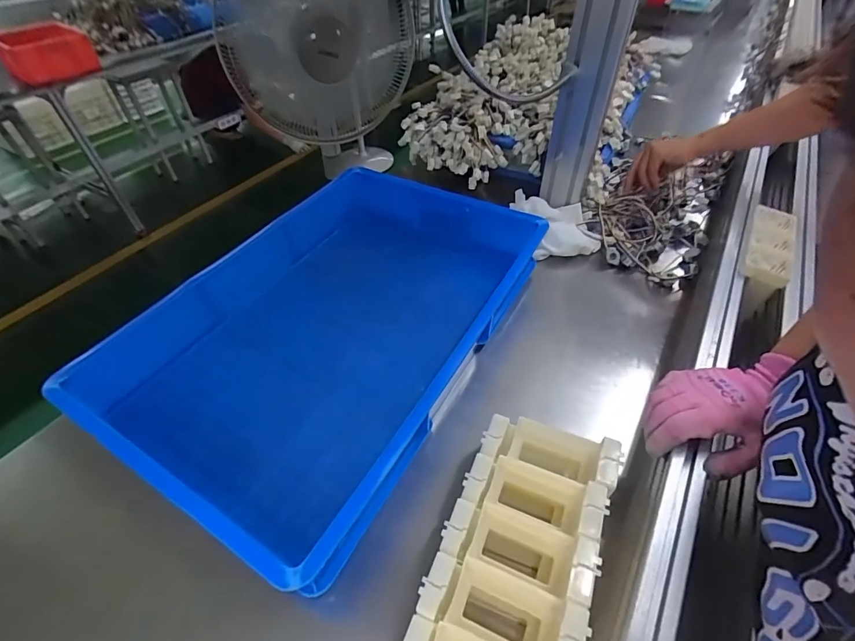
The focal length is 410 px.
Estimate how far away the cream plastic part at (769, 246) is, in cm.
55.4
